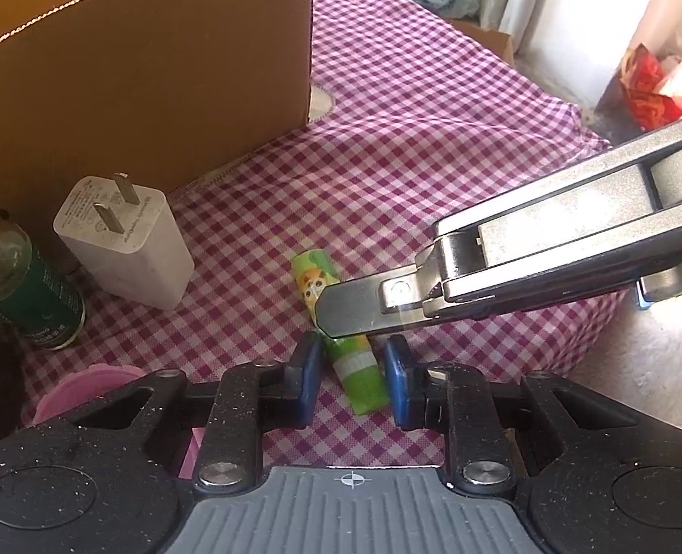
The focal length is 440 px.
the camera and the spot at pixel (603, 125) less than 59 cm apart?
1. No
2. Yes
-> 1.
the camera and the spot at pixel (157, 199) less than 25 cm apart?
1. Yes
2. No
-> 1.
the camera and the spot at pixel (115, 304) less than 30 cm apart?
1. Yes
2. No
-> 1.
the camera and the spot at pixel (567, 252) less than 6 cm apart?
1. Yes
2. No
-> 2.
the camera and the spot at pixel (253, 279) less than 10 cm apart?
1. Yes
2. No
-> 2.
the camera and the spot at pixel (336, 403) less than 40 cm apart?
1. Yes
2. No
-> 1.
